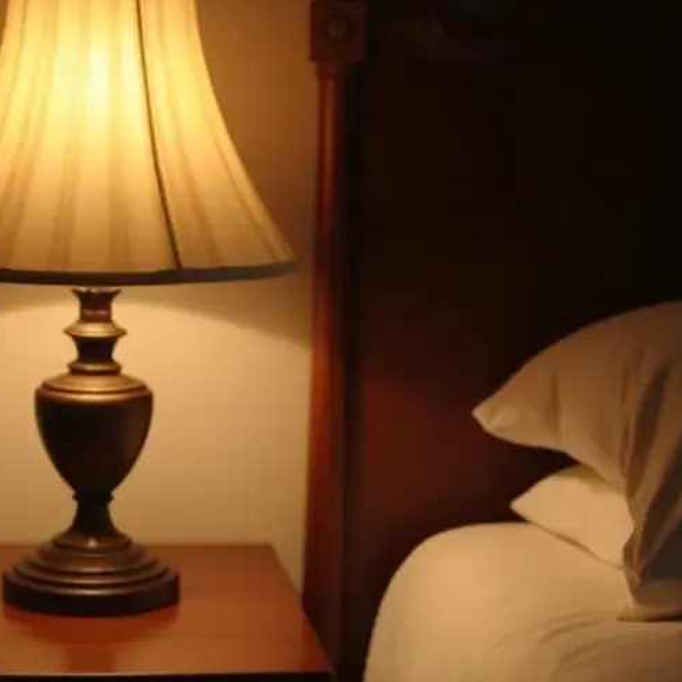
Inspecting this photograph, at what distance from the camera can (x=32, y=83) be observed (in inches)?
52.1

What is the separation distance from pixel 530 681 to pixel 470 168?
1.89ft

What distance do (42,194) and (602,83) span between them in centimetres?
61

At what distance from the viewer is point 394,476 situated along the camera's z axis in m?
1.65

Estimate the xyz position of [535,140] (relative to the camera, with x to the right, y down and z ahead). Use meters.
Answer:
(0.19, -0.20, 1.62)

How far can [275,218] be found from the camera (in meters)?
1.64

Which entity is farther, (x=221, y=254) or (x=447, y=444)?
(x=447, y=444)

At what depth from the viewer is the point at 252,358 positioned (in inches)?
65.7

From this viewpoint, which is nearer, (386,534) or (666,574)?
(666,574)

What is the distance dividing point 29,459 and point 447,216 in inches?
19.6

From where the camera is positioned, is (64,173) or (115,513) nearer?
(64,173)

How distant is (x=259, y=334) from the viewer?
5.47ft

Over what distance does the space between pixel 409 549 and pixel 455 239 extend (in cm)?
32

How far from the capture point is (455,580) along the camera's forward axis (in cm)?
147

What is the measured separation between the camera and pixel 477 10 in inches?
65.2

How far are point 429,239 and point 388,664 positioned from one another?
1.38 ft

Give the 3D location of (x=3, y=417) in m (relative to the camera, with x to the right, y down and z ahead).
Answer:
(-0.35, 0.08, 1.65)

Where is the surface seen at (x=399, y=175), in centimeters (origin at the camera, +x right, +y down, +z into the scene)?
(6, -16, 161)

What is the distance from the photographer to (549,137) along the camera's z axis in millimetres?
1617

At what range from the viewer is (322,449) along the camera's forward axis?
1638mm

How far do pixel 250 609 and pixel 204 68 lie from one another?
1.57ft
